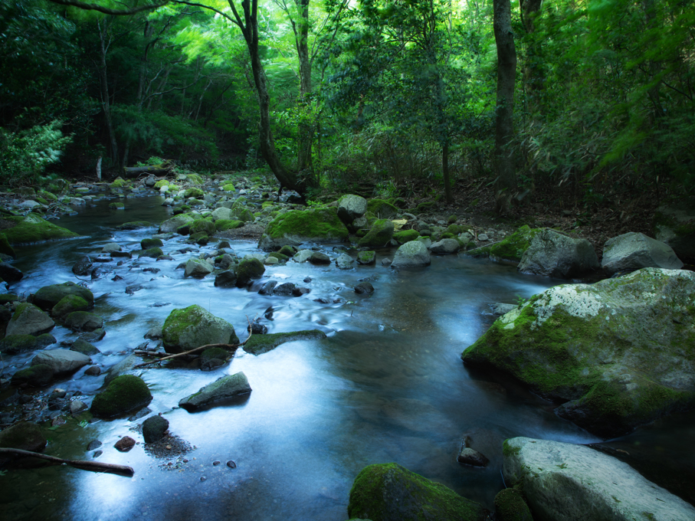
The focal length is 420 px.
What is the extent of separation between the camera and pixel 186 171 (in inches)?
1019

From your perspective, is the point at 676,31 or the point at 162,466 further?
the point at 676,31

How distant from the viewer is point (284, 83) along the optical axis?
82.2 feet

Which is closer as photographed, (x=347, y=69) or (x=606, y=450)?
(x=606, y=450)

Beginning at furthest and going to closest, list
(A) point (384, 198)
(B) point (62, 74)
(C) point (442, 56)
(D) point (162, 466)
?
(B) point (62, 74) > (A) point (384, 198) > (C) point (442, 56) > (D) point (162, 466)

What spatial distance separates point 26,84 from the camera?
14.8 metres

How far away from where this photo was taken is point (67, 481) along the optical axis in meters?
2.55

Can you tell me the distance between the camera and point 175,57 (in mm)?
24270

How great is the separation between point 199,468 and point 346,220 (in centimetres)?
771

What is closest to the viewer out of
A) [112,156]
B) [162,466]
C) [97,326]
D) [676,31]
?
[162,466]

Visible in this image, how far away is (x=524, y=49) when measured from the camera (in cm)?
1060

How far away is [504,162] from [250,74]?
19.1m

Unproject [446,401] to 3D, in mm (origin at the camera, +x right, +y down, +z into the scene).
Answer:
(828, 1181, 3517)

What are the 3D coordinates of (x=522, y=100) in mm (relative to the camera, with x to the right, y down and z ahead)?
(4108, -3737, 9803)

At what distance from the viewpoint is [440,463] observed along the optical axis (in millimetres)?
2781

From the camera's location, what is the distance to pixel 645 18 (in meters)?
6.88

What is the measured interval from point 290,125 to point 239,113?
20.0 meters

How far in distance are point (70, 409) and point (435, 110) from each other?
908 centimetres

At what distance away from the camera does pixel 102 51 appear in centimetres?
1999

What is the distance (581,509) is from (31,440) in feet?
10.7

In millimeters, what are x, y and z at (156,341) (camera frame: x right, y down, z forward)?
(-2003, 849, 4478)

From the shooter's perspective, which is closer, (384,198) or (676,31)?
(676,31)

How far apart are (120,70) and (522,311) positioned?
25464 mm
